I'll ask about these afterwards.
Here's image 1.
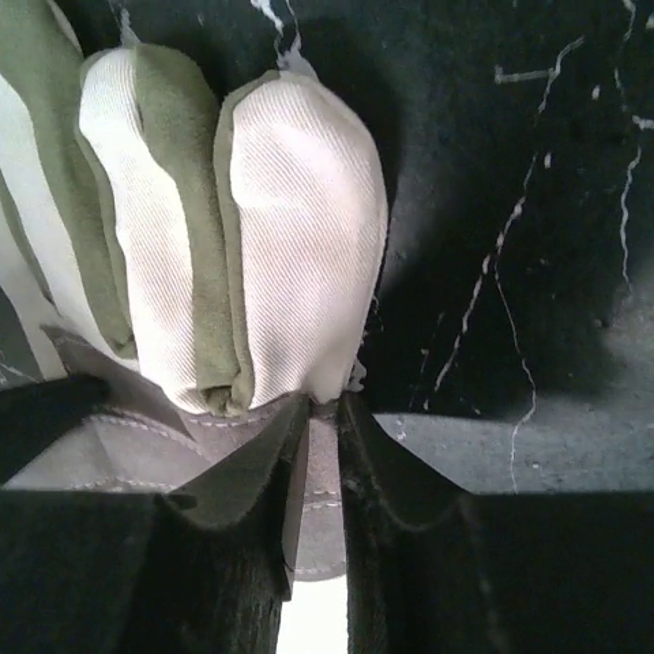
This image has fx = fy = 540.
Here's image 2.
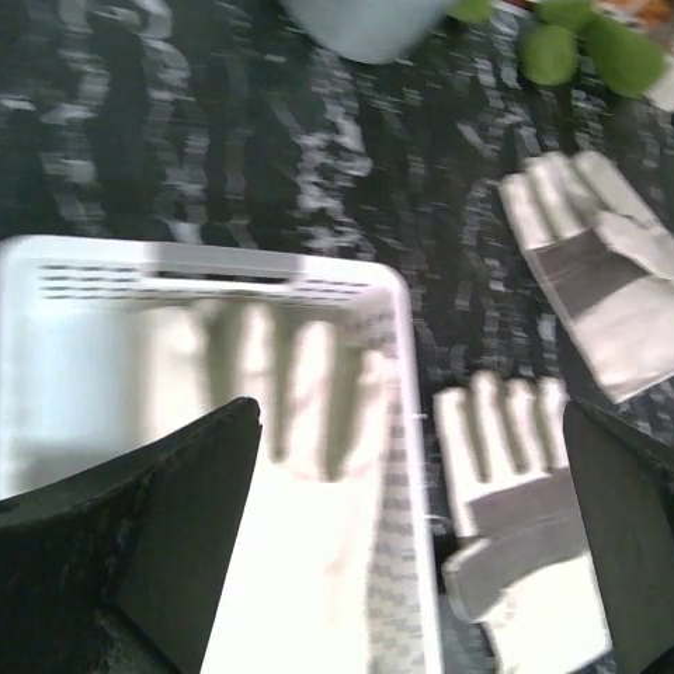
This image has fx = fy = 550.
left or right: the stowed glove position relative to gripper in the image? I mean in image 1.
left
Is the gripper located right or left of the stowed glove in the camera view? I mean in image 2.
left
